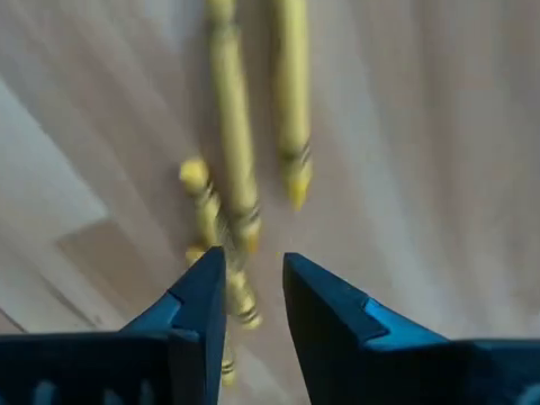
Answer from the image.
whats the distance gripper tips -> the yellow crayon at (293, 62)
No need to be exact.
2 inches
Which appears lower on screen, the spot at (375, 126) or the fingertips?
the fingertips
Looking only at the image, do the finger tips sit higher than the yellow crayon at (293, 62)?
no
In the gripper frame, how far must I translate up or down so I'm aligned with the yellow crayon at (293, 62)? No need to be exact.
up by 2 inches
